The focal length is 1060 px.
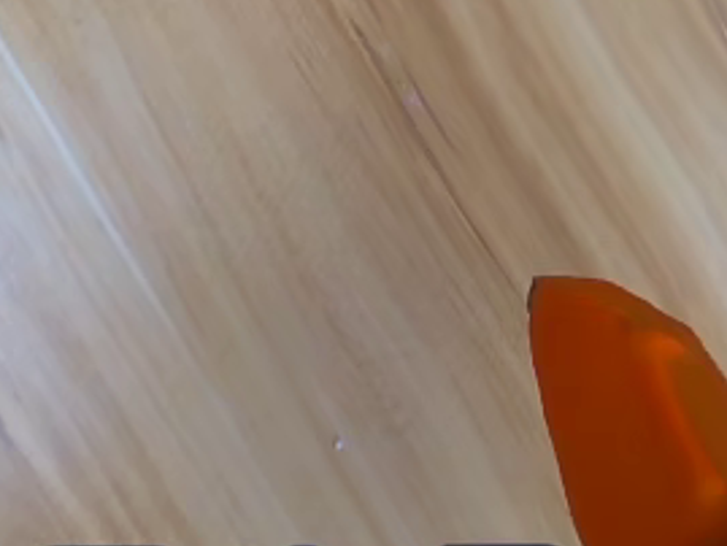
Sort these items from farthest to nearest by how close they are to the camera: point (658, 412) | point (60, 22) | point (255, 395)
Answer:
point (255, 395) → point (60, 22) → point (658, 412)

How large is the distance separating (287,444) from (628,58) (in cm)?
16.2

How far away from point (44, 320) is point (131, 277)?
3.0cm

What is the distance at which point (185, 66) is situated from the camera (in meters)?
0.321

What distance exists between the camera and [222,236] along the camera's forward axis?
12.88 inches

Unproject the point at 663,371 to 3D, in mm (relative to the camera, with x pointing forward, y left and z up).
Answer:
(123, -32, -11)

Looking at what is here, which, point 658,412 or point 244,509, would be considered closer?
point 658,412

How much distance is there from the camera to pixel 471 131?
34.1 cm

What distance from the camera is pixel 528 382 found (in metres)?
0.352

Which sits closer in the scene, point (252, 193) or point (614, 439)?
point (614, 439)

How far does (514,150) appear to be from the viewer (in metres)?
0.345

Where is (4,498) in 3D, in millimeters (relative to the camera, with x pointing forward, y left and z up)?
(318, 112, -71)

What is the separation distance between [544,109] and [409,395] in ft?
0.327

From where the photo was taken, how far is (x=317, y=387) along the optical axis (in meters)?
0.337

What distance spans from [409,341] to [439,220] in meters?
0.039

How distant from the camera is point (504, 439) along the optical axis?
35.1 centimetres

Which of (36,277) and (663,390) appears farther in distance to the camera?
(36,277)

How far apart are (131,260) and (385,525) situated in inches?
4.62

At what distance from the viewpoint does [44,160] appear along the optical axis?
313mm

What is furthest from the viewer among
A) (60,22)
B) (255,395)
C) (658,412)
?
(255,395)

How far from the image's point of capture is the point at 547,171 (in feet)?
1.140

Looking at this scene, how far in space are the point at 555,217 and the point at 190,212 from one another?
0.379 ft

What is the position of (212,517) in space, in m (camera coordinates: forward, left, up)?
(0.333, 0.048, -0.077)
